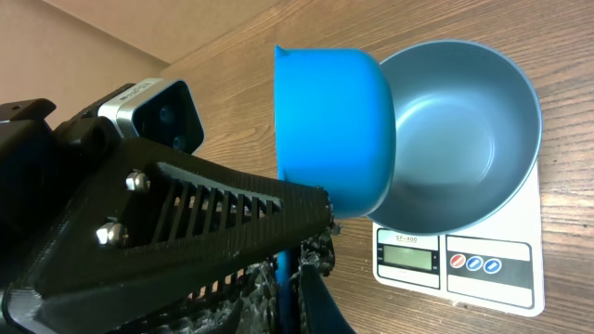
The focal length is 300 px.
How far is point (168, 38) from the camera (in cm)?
73.8
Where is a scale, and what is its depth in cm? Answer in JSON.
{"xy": [475, 265], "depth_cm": 28.0}
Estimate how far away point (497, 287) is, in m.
0.268
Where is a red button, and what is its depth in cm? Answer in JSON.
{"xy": [458, 259], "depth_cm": 29.0}
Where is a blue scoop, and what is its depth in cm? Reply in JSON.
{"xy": [335, 123], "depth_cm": 11.1}
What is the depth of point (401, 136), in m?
0.332
